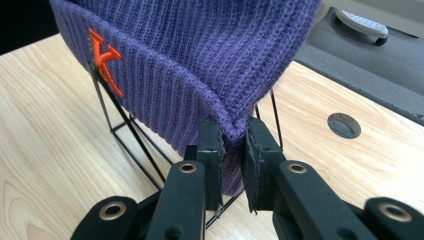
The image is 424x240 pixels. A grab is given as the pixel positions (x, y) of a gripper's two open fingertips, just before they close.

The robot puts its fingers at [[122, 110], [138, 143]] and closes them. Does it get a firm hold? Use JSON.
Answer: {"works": true}

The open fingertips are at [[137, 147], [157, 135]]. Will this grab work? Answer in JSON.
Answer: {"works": false, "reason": "misses"}

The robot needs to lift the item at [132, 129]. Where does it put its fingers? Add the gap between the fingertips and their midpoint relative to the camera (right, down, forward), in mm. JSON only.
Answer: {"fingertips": [[123, 140], [143, 130]], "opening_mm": 26, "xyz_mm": [-94, 19, 261]}

